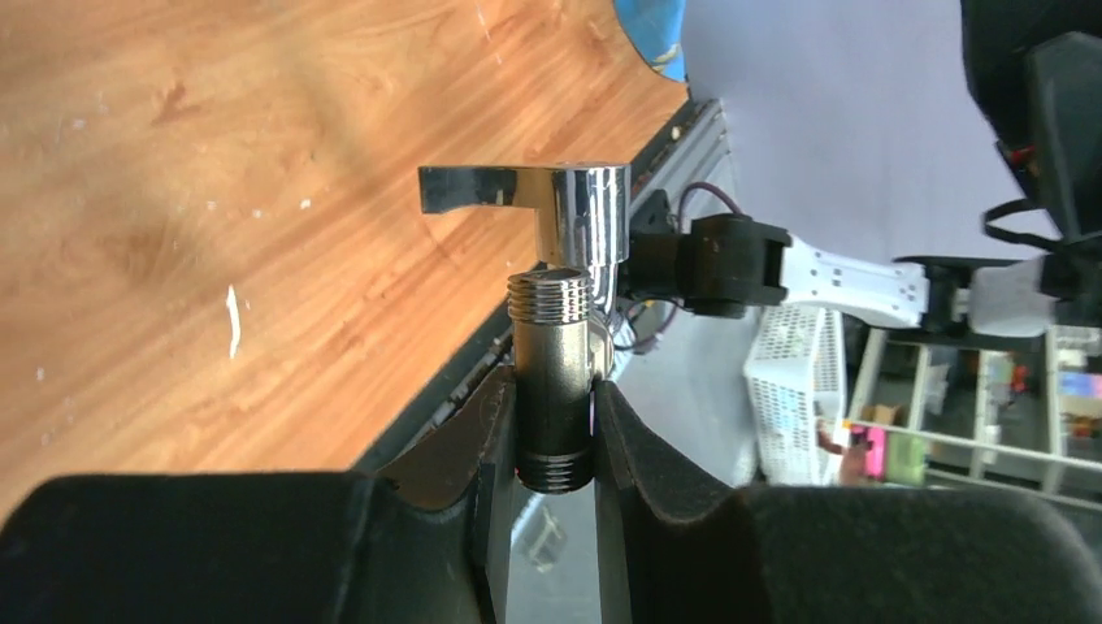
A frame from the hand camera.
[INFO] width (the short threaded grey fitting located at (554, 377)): 0.7 inches
